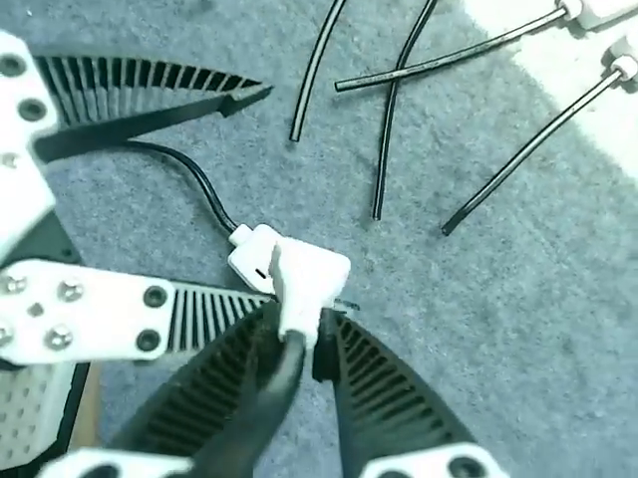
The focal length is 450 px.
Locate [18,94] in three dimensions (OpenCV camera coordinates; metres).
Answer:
(-0.071, -0.033, 0.102)

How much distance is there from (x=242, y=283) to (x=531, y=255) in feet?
0.511

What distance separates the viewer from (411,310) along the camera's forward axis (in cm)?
24.1

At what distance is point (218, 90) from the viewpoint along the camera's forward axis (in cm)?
13.2

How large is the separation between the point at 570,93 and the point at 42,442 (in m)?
0.332

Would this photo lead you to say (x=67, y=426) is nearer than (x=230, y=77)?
No

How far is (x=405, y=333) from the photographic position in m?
0.241

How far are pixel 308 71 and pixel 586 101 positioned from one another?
0.486 ft

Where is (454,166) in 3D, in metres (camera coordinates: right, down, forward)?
(0.067, -0.039, 0.241)

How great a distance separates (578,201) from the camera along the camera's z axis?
0.242 metres

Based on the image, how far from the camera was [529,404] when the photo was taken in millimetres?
242

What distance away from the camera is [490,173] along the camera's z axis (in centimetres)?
24.2

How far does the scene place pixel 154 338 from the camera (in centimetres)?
11.4

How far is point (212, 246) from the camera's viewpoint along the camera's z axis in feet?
0.788

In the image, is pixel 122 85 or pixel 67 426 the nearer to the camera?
pixel 122 85

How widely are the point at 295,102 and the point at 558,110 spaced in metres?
0.141

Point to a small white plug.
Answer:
[304,274]

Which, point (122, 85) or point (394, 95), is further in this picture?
point (394, 95)
